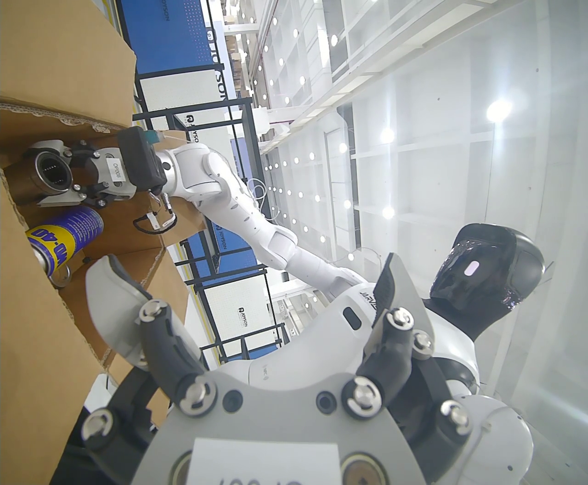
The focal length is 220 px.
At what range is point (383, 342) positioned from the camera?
0.07 meters

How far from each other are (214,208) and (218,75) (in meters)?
3.07

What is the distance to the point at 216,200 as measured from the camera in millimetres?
452

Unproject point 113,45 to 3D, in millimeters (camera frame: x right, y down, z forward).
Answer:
(-216, -259, 255)

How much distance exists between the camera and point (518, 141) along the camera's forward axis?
6.810 ft

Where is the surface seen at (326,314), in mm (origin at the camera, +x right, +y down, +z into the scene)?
(112, 167, 540)

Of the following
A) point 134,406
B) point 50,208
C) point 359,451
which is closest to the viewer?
point 359,451

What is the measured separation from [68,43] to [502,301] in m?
0.77

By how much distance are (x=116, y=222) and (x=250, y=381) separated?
1.406ft

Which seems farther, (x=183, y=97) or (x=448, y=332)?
(x=183, y=97)

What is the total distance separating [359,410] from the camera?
0.06m

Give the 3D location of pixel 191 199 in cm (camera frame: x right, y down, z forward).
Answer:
(-17.2, -9.0, 41.8)

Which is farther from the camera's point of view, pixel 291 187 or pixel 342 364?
pixel 291 187

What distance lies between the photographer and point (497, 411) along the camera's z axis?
274 millimetres

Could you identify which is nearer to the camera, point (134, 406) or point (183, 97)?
point (134, 406)

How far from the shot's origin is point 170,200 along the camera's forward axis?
0.43 m

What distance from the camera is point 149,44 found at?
2.33m

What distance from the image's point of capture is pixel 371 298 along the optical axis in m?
0.47

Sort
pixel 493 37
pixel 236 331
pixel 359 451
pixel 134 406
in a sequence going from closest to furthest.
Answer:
1. pixel 359 451
2. pixel 134 406
3. pixel 493 37
4. pixel 236 331

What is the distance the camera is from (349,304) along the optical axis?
0.50 meters

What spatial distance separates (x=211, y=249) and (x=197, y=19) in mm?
2936

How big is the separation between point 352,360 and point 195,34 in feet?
11.59

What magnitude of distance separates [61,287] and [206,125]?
1.17 meters
